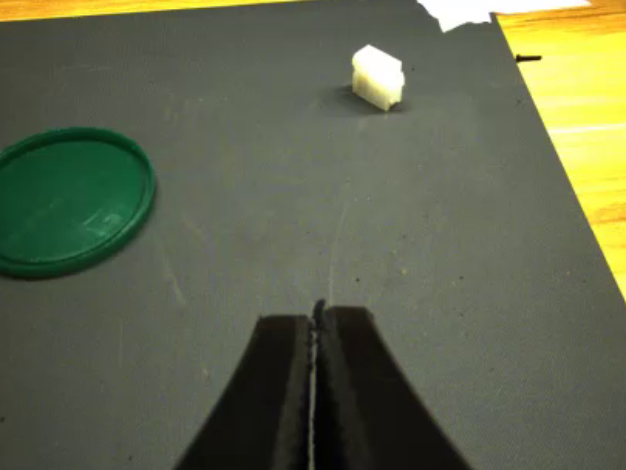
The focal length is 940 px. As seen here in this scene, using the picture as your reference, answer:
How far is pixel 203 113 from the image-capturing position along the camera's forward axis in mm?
384

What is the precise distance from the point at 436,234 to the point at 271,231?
0.059 metres

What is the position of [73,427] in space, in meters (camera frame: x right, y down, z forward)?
(-0.072, 0.058, 0.284)

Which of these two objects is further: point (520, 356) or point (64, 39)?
point (64, 39)

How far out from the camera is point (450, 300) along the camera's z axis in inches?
12.30

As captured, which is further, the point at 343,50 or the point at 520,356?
the point at 343,50

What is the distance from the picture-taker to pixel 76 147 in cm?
36.0

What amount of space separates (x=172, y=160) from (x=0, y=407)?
11.9 cm

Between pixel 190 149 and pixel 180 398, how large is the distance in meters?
0.117

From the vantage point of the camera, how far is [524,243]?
32.8 cm

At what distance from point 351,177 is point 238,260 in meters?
0.058

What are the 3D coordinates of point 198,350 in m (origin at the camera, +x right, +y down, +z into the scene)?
(-0.037, 0.037, 0.302)

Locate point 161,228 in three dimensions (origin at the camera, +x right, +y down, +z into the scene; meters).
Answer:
(-0.055, -0.003, 0.340)

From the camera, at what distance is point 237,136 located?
0.375 metres

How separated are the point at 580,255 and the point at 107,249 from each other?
0.162 m

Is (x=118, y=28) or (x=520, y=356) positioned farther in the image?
(x=118, y=28)

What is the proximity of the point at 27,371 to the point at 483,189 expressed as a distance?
17.2 centimetres

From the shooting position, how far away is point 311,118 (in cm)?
38.0

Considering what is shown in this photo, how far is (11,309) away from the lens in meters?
0.314

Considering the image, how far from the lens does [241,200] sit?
350mm

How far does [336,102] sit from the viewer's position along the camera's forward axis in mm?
386
